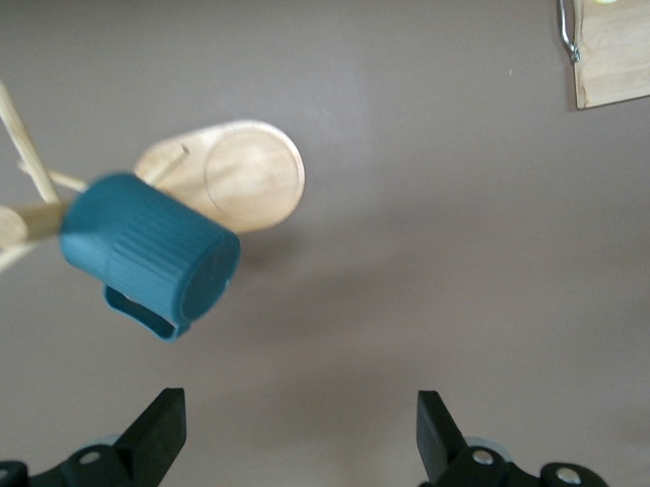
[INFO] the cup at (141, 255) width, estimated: 11.7 centimetres
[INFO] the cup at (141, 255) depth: 25.0 centimetres
